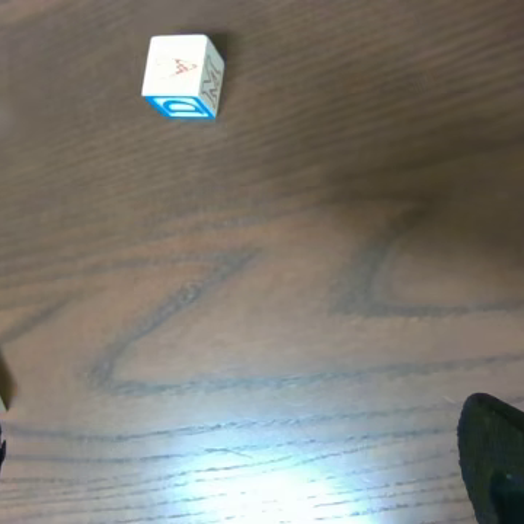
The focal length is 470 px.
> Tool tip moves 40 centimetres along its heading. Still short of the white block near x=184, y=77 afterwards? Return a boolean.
false
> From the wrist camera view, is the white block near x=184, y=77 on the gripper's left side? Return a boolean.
true
